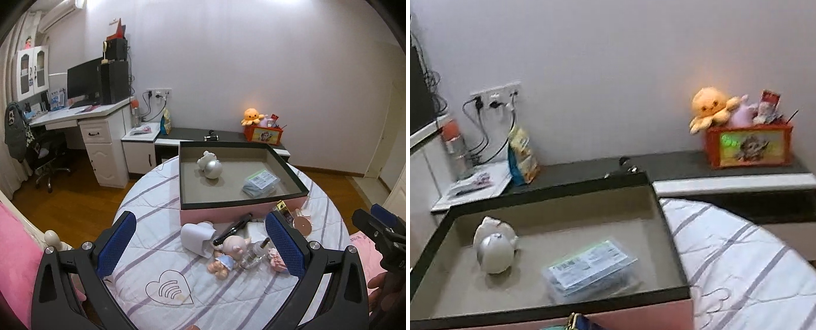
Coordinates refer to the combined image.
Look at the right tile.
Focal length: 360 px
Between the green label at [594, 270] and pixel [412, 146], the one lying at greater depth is pixel [412, 146].
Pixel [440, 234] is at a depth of 42.4 centimetres.
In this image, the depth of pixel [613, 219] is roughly 47.5 centimetres.
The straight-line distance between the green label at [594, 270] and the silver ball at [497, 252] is 12.6 centimetres.
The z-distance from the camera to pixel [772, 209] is 121.2 centimetres.
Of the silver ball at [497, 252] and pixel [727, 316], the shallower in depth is pixel [727, 316].
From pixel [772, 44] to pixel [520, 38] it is 102.7 centimetres.
